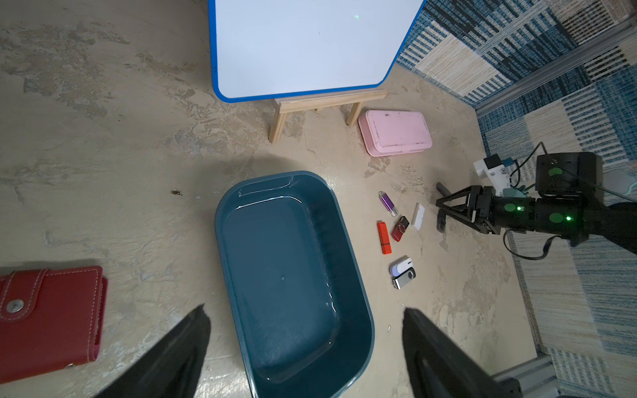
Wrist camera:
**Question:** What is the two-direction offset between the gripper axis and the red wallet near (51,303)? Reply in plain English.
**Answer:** To center the red wallet near (51,303) on the tool axis, the gripper moves 22.5 cm left and 8.0 cm down.

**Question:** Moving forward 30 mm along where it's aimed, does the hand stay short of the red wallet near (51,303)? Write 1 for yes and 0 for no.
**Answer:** 1

